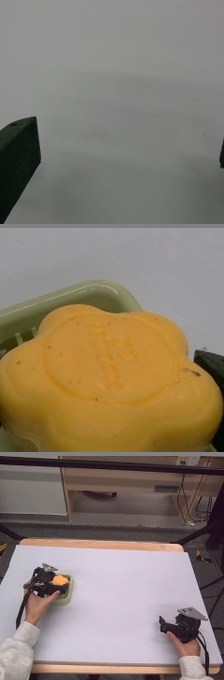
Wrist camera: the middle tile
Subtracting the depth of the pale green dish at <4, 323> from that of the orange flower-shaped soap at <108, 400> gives -6.9 cm.
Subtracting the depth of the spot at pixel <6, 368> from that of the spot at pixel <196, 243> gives 14.2 cm.
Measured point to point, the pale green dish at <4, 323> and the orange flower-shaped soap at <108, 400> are 8.8 cm apart.
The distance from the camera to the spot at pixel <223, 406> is 8.0 cm.
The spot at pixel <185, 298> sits 19.1 cm from the camera.
